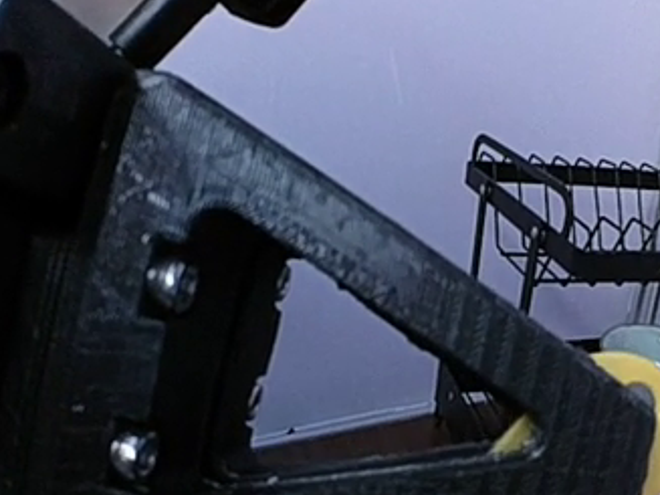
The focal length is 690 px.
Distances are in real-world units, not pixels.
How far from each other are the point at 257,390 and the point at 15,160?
51 mm

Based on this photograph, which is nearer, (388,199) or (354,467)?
(354,467)

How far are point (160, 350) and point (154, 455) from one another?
1.3 centimetres

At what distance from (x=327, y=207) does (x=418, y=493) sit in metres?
0.037

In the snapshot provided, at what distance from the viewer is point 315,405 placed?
64.6 cm

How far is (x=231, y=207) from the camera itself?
81mm

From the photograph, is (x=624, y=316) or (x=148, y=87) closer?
(x=148, y=87)

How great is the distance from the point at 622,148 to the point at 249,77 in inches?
16.21

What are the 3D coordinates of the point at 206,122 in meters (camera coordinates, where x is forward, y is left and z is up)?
(0.080, 0.015, 0.015)

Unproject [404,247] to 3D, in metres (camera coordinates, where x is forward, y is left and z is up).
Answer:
(0.082, -0.009, 0.000)

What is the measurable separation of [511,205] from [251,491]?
0.400 metres

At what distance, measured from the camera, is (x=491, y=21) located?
60.1cm

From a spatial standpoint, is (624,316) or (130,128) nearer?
(130,128)

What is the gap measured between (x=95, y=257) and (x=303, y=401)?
58.3 centimetres

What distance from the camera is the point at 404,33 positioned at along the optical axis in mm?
580

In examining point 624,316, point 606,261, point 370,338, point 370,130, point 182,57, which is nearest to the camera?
point 606,261

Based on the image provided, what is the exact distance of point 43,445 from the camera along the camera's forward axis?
75 mm

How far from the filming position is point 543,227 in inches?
15.97

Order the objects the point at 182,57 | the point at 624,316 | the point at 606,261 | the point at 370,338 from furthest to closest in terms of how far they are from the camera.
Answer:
the point at 624,316, the point at 370,338, the point at 182,57, the point at 606,261

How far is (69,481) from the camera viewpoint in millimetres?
75

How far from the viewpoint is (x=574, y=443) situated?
3.14 inches

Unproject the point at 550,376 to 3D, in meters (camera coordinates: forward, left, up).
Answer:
(0.081, -0.027, -0.016)

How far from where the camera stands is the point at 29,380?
0.077 m
